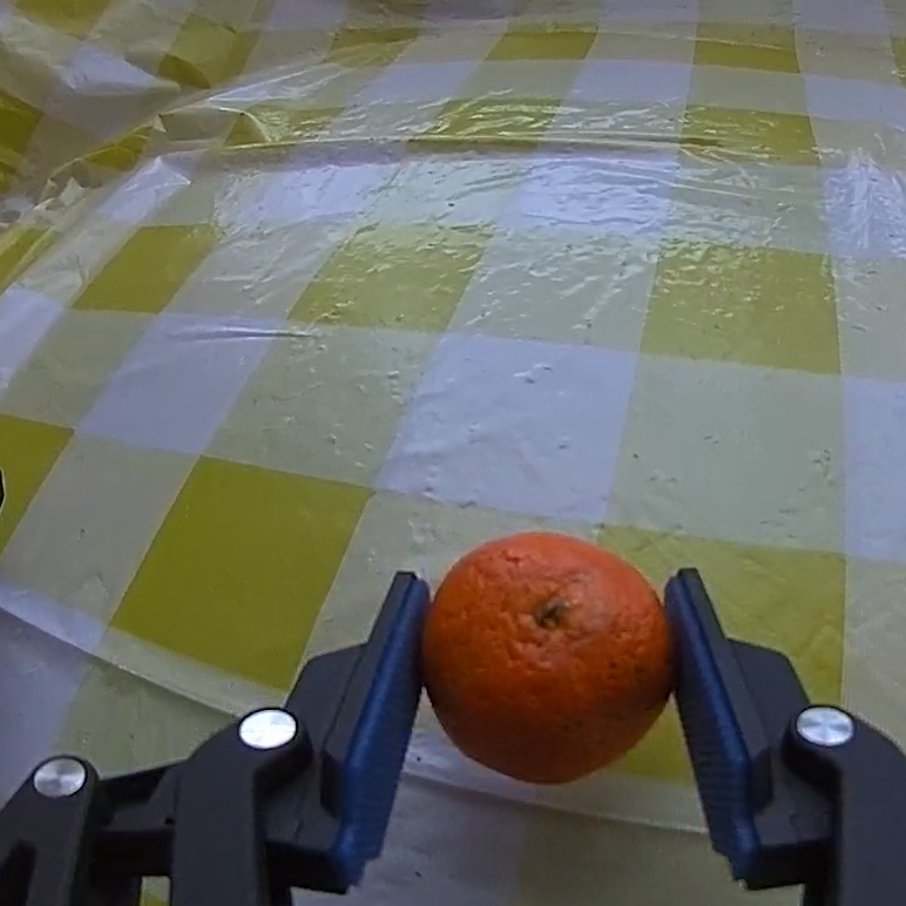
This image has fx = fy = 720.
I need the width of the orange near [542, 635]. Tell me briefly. In reality, the orange near [542, 635] is 3.8cm wide.
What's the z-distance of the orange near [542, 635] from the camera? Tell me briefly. From the lens, the orange near [542, 635] is about 10.0cm away.
